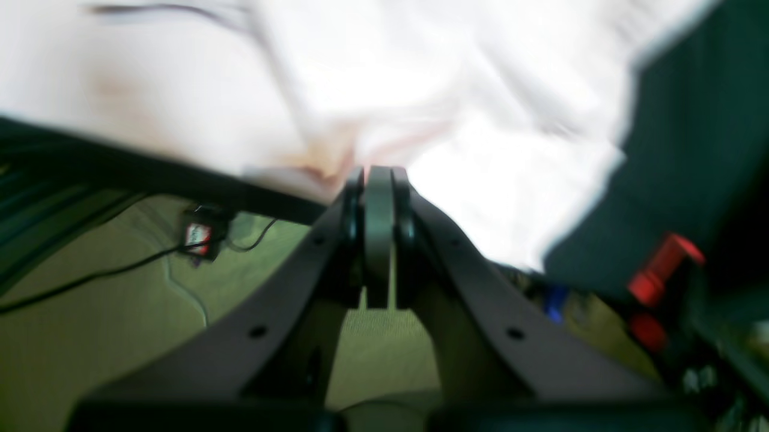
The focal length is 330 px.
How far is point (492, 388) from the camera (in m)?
0.059
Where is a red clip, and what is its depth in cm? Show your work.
Position in the image: (676, 249)
Opposite edges: (634, 295), (692, 243)
Size in the image = sqrt((692 - 634)^2 + (295 - 243)^2) = 78 px
Actual size: about 5.9 cm
Distance from the camera = focal length * actual size / size in the image = 330 * 5.9 / 78 = 25.0 cm
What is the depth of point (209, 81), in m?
0.160
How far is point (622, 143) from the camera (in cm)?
21.7
